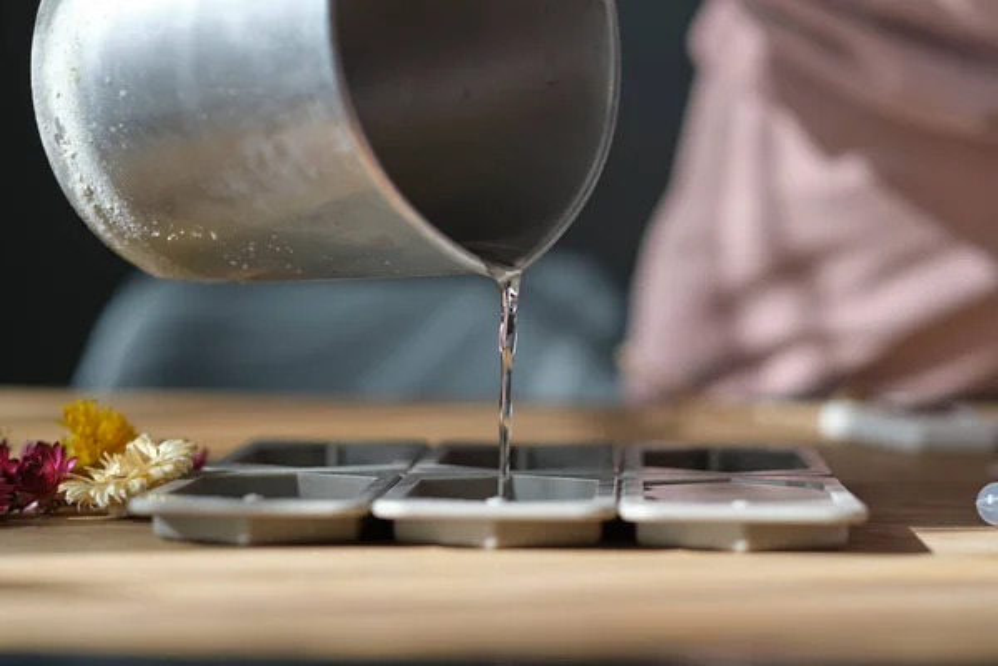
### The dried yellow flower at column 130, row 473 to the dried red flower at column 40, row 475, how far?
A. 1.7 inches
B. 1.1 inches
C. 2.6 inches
B

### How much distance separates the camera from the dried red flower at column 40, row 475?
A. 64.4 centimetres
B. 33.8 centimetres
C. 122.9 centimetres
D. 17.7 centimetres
A

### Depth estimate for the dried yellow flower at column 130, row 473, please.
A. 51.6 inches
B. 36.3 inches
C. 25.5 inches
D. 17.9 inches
C

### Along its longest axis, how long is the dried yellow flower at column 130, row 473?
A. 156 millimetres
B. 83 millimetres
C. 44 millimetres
C

